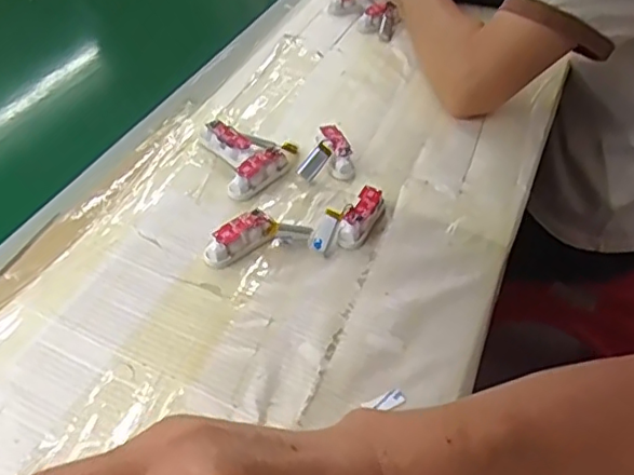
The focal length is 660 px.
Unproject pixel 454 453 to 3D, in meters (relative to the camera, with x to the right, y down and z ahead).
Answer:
(0.055, 0.087, 0.265)

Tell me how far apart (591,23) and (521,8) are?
6.4 centimetres

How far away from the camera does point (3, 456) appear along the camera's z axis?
0.370 metres

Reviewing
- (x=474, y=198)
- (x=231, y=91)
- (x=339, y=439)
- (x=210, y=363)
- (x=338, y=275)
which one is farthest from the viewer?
(x=231, y=91)

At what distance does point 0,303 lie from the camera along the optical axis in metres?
0.445

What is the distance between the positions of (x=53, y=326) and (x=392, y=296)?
230mm

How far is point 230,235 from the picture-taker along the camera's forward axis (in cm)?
48.5

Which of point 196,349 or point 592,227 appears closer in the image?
point 196,349

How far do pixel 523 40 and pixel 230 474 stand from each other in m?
0.511

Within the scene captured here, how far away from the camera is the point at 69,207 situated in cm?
51.7

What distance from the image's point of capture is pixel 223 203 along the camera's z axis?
0.531 metres

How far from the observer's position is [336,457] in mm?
247

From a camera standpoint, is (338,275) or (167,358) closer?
(167,358)

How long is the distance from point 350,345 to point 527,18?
0.347m

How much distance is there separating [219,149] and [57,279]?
177 millimetres

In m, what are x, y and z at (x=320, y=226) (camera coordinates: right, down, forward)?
(0.002, -0.009, 0.499)

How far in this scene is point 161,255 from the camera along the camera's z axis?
48.8cm

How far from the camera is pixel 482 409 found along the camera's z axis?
290 millimetres

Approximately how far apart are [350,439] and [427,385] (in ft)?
0.578

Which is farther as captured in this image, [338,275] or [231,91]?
[231,91]

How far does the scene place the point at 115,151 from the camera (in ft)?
1.877

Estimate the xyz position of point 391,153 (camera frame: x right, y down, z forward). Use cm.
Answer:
(6.7, -7.5, 59.2)

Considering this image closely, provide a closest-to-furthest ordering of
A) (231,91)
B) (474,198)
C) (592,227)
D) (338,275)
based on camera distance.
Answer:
(338,275), (474,198), (231,91), (592,227)
